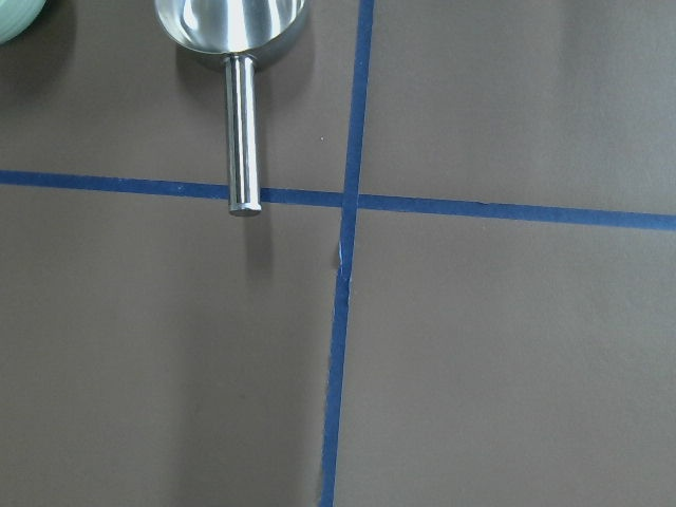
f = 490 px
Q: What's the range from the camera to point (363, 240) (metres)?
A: It's about 0.330 metres away.
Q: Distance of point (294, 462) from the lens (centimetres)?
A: 32.8 centimetres from the camera.
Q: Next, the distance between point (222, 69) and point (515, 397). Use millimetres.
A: The distance is about 285 millimetres.
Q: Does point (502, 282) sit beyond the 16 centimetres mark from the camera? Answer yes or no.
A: yes
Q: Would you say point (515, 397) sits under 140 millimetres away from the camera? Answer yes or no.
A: no
